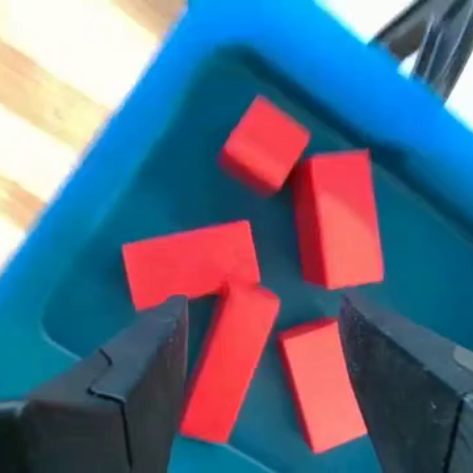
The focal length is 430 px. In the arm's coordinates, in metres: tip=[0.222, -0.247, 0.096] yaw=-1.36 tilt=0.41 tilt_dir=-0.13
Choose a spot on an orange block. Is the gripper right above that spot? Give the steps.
Orange block: at (183, 263)
Where the gripper would land: (221, 282)
Error right in the picture ≈ -0.019 m
Error up in the picture ≈ 0.008 m
Picture right, in the arm's axes = (cos(yaw), sin(yaw)) = (cos(-1.36), sin(-1.36)) = (0.209, -0.978)
Picture up, in the arm's axes = (-sin(yaw), cos(yaw)) = (0.978, 0.209)
Move = error right × picture right + error up × picture up = -0.019 × (0.209, -0.978) + 0.008 × (0.978, 0.209) = (0.004, 0.020) m
New position = tip + move = (0.222, -0.247) + (0.004, 0.020) = (0.226, -0.227) m
Length of the move = √(0.004² + 0.020²) = 0.02040 m
Lined up (within 0.02 m)? 0.02040 ≥ 0.02, so no
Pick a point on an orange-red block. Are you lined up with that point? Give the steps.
Orange-red block: at (250, 304)
Where the gripper would land: (221, 282)
Error right in the picture ≈ 0.012 m
Error up in the picture ≈ -0.010 m
Picture right, in the arm's axes = (cos(yaw), sin(yaw)) = (cos(-1.36), sin(-1.36)) = (0.209, -0.978)
Picture up, in the arm's axes = (-sin(yaw), cos(yaw)) = (0.978, 0.209)
Move = error right × picture right + error up × picture up = 0.012 × (0.209, -0.978) + (-0.010) × (0.978, 0.209) = (-0.007, -0.014) m
New position = tip + move = (0.222, -0.247) + (-0.007, -0.014) = (0.215, -0.261) m
Length of the move = √((-0.007)² + (-0.014)²) = 0.016 m
Lined up (within 0.02 m)? 0.016 < 0.02, so yes
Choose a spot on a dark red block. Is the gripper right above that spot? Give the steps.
Dark red block: at (264, 146)
Where the gripper would land: (221, 282)
Error right in the picture ≈ 0.017 m
Error up in the picture ≈ 0.062 m
Picture right, in the arm's axes = (cos(yaw), sin(yaw)) = (cos(-1.36), sin(-1.36)) = (0.209, -0.978)
Picture up, in the arm's axes = (-sin(yaw), cos(yaw)) = (0.978, 0.209)
Move = error right × picture right + error up × picture up = 0.017 × (0.209, -0.978) + 0.062 × (0.978, 0.209) = (0.064, -0.004) m
New position = tip + move = (0.222, -0.247) + (0.064, -0.004) = (0.286, -0.251) m
Length of the move = √(0.064² + (-0.004)²) = 0.064 m
Lined up (within 0.02 m)? 0.064 ≥ 0.02, so no
